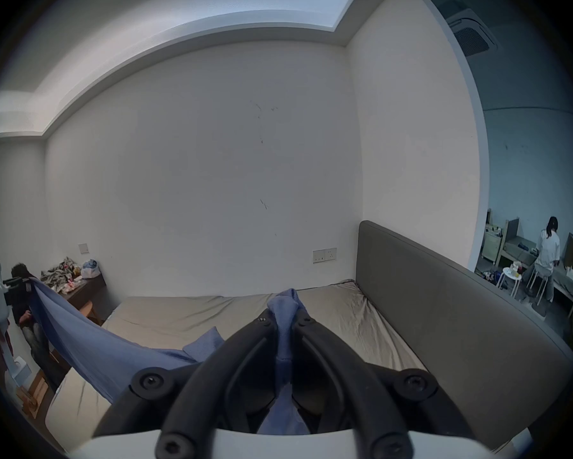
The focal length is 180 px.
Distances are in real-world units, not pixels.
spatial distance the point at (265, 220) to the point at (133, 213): 975 mm
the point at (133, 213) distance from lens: 992 mm
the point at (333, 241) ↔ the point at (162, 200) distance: 1198 mm
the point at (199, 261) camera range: 1140 mm
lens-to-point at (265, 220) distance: 1130 mm
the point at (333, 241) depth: 1224 mm
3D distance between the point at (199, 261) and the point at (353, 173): 1198 mm
